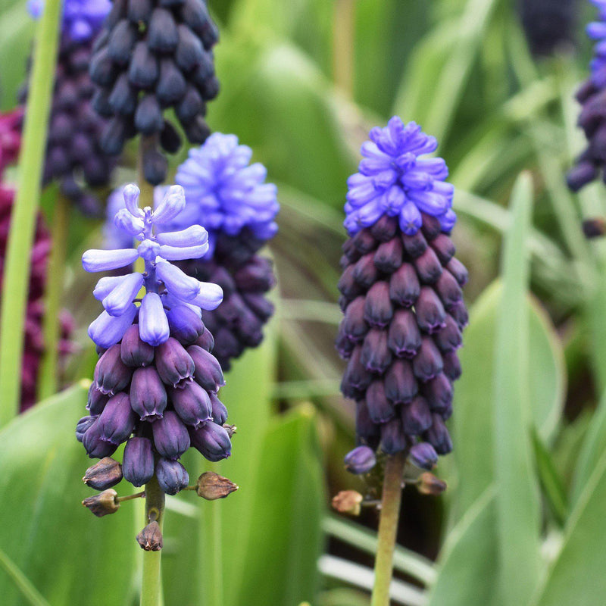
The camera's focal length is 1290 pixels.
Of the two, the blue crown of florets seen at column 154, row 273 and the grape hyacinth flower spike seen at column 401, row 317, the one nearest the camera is the blue crown of florets.
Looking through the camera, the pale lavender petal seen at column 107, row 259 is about 0.16 m away.
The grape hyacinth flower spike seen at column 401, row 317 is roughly 0.02 m across.
